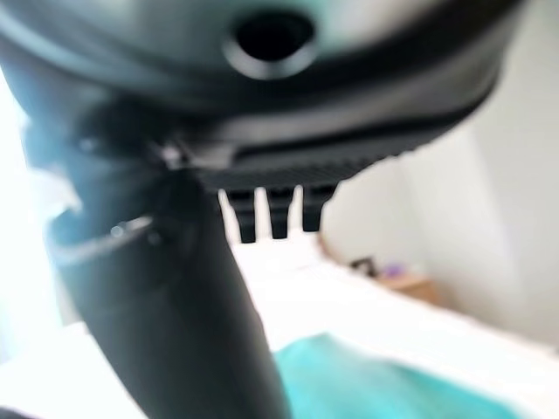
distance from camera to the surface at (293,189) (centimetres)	11.7
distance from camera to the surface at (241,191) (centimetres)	11.2
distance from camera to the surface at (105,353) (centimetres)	6.4
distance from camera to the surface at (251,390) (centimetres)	7.5
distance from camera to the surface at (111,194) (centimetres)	5.5
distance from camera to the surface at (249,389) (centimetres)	7.4
